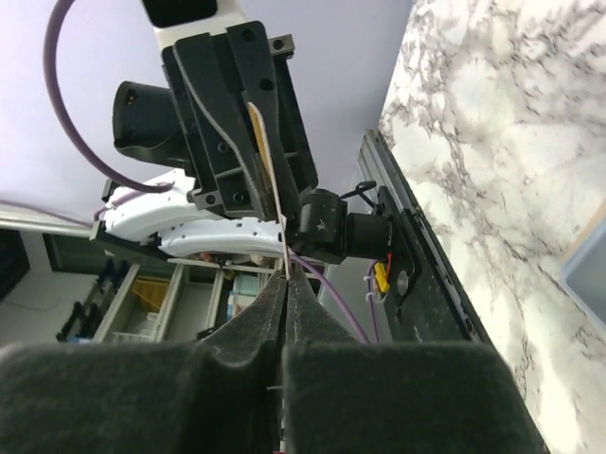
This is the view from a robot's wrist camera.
the surface at <333, 213>-the surface at <326, 23> closer to camera: the surface at <333, 213>
distance from camera to the surface at <166, 273>: 109 inches
measured depth of the surface at <526, 206>: 11 inches
the surface at <345, 281> depth (from camera): 30 inches
straight-line distance the surface at <550, 36> to the surface at <333, 213>: 11 inches
deeper of the surface at <550, 36> and the surface at <359, 61>: the surface at <359, 61>
Euclidean distance the surface at <526, 206> to the surface at <345, 281>: 21 inches
